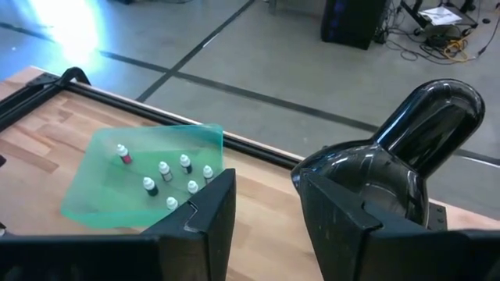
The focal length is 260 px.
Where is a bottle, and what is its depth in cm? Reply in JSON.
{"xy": [122, 151], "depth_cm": 51.1}
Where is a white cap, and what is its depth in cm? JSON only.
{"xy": [191, 184], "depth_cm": 45.4}
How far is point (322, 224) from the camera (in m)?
0.086
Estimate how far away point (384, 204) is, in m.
0.207
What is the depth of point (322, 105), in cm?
192.6
